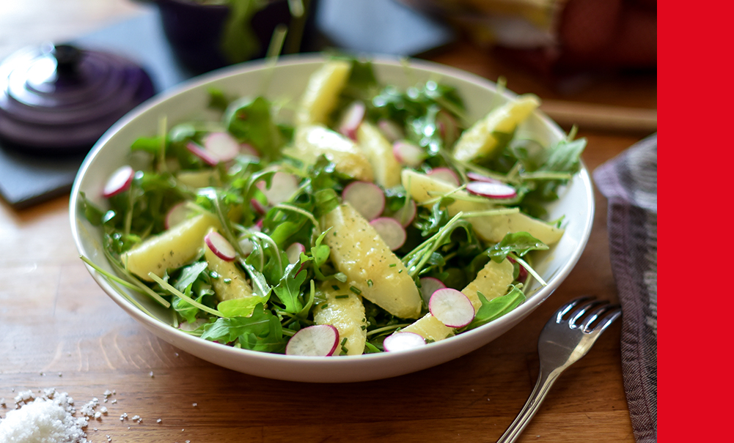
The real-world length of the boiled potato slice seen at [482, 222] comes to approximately 86 mm.
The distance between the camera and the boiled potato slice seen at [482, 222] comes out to 431 mm.
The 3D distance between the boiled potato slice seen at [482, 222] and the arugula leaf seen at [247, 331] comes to 134 mm.
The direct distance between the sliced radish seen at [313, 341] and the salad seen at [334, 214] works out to 73 mm.
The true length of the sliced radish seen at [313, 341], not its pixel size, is 24 mm.
